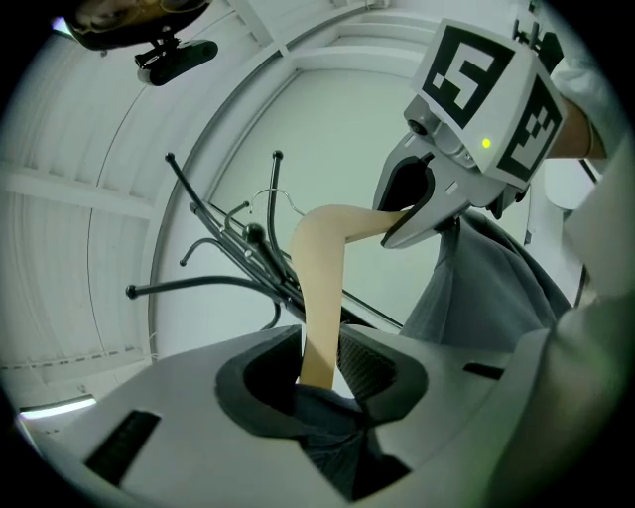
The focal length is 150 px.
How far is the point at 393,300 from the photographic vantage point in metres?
0.602

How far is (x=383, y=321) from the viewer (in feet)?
1.945

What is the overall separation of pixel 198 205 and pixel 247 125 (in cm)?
122.6

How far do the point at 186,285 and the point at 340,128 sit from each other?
1027 millimetres

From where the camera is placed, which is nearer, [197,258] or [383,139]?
[383,139]

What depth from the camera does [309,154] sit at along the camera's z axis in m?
0.786

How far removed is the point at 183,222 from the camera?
891 mm

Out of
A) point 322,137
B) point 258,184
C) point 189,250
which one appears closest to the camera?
point 189,250

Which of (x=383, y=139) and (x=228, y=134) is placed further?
(x=228, y=134)

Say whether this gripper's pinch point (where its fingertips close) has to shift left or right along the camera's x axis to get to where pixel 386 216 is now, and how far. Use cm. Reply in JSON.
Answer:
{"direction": "right", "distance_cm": 6.2}

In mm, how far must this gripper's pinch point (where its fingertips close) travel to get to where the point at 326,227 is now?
76

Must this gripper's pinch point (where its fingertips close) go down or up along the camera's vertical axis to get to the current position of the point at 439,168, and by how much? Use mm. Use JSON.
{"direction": "up", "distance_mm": 124}

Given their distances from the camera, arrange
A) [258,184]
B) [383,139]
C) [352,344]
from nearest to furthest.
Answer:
[352,344] < [383,139] < [258,184]

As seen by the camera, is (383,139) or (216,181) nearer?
(383,139)

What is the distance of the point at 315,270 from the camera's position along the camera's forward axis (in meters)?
0.110

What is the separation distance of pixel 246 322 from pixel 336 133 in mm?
1161

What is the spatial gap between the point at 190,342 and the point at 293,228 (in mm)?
1213

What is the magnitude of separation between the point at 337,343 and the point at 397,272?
0.615 metres

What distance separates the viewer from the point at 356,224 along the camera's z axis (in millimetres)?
131

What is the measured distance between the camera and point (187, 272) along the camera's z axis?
85.5 centimetres

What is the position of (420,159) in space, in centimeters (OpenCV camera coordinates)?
(9.4, -8.6, 10.8)

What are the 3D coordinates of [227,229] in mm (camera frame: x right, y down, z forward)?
(-183, -48, 274)

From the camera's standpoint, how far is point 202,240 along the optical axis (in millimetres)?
309

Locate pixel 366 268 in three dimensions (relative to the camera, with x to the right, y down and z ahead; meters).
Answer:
(0.219, 0.068, 0.654)

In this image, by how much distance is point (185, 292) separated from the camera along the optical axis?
86.3 cm

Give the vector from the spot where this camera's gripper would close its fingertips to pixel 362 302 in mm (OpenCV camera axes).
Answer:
(194, 168, 534)

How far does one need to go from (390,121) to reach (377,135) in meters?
0.144
